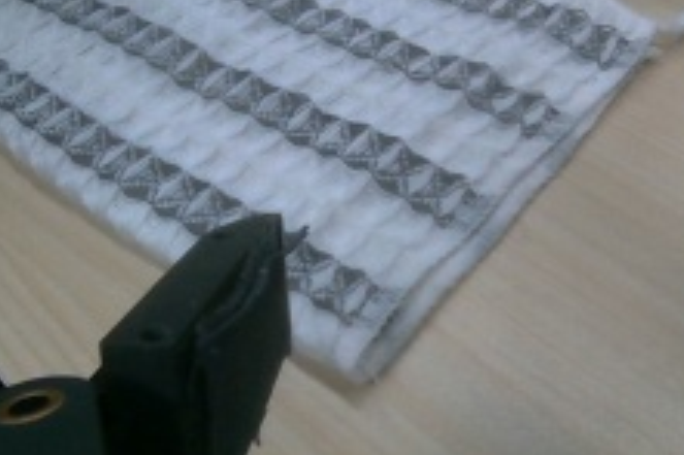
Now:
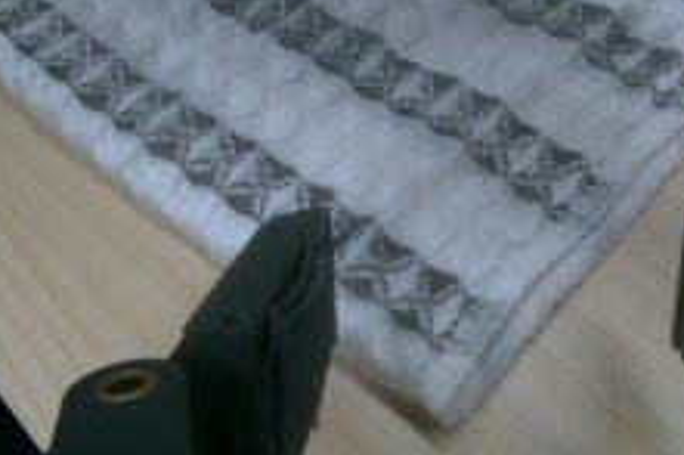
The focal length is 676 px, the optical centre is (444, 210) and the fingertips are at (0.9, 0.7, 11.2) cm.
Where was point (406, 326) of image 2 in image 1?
[323, 309]
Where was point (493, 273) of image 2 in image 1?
[393, 268]
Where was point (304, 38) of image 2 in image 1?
[248, 102]
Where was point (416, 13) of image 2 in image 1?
[337, 78]
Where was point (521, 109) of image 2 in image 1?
[417, 145]
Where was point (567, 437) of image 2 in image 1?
[463, 394]
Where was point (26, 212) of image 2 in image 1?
[27, 247]
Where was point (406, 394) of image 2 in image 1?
[323, 360]
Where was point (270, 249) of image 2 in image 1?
[209, 258]
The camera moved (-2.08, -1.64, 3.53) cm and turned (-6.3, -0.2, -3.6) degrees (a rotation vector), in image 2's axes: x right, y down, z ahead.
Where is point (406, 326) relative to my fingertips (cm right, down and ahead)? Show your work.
In image 1: (323, 309)
Lens distortion: small
With the camera's turn undone = (323, 309) rotated by (6.3, 0.2, 3.6) degrees = (323, 226)
Parallax in y = 226 − 326 = -100 px
Pixels from centre = 226 − 210 = 16 px
Depth = (focal length × move down − pixels from centre × move ahead) / parallax = (676 × (-1.64) − 16 × 3.53) / (-100) = (-1108.64 − 56.48) / (-100) = -1165.12 / (-100) = 11.7 cm
Right of the camera = (x − centre x) × depth / focal length = (406 − 444) × 11.7 / 676 = -0.7 cm
Down from the camera = (y − centre y) × depth / focal length = (326 − 210) × 11.7 / 676 = 2.0 cm
Offset = (right, down, depth) − fingertips = (-0.7, 2.0, 11.7) − (0.9, 0.7, 11.2) = (-1.6, 1.3, 0.5) cm
Between the fingers? maybe
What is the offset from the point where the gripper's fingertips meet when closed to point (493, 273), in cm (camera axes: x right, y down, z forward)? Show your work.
In image 1: (393, 268)
Lens distortion: small
With the camera's turn undone = (393, 268) rotated by (6.3, 0.2, 3.6) degrees = (394, 190)
Parallax in x = 394 − 493 = -99 px
Pixels from centre = 394 − 444 = -50 px
Depth = (focal length × move right − pixels from centre × move ahead) / parallax = (676 × (-2.08) − (-50) × 3.53) / (-99) = (-1406.08 − (-176.5)) / (-99) = -1229.58 / (-99) = 12.4 cm
Right of the camera = (x − centre x) × depth / focal length = (493 − 444) × 12.4 / 676 = 0.9 cm
Down from the camera = (y − centre y) × depth / focal length = (273 − 210) × 12.4 / 676 = 1.2 cm
Offset = (right, down, depth) − fingertips = (0.9, 1.2, 12.4) − (0.9, 0.7, 11.2) = (0.0, 0.5, 1.2) cm
Between the fingers? maybe
